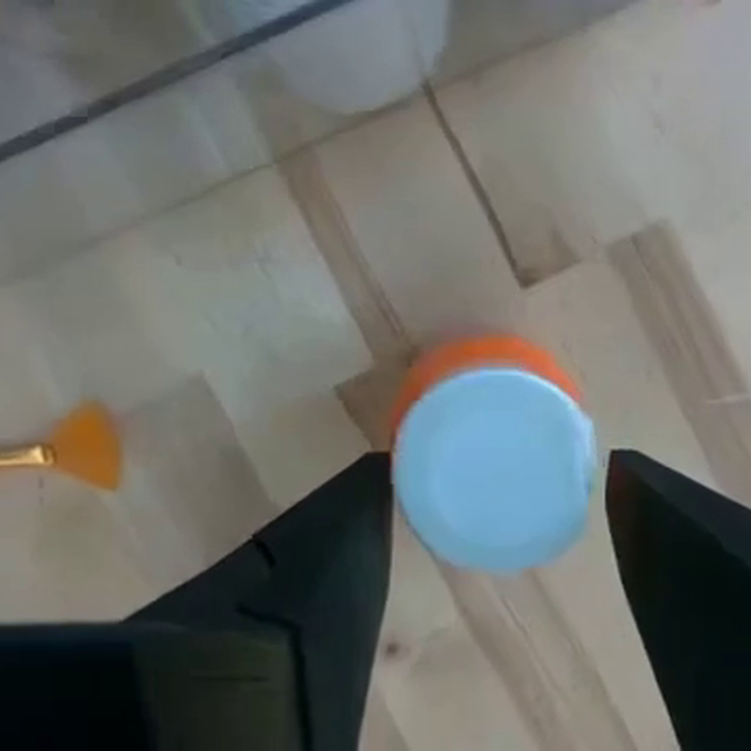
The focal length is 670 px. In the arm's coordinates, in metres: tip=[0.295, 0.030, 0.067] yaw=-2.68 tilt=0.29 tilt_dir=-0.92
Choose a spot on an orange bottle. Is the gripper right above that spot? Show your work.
Orange bottle: pixel (493, 464)
Spot straight below the gripper: (517, 485)
Offset right in the image ~ -0.004 m
Offset up in the image ~ 0.008 m
Image right, in the arm's axes = (cos(yaw), sin(yaw)) = (cos(-2.68), sin(-2.68)) = (-0.895, -0.445)
Image up, in the arm's axes = (-sin(yaw), cos(yaw)) = (0.445, -0.895)
Move = offset right * image right + offset up * image up = -0.004 * (-0.895, -0.445) + 0.008 * (0.445, -0.895) = (0.007, -0.005) m
New position = tip + move = (0.295, 0.030) + (0.007, -0.005) = (0.302, 0.025) m
Length of the move = sqrt(0.007**2 + (-0.005)**2) = 0.009 m
Lined up (within 0.02 m)? 0.009 < 0.02, so yes
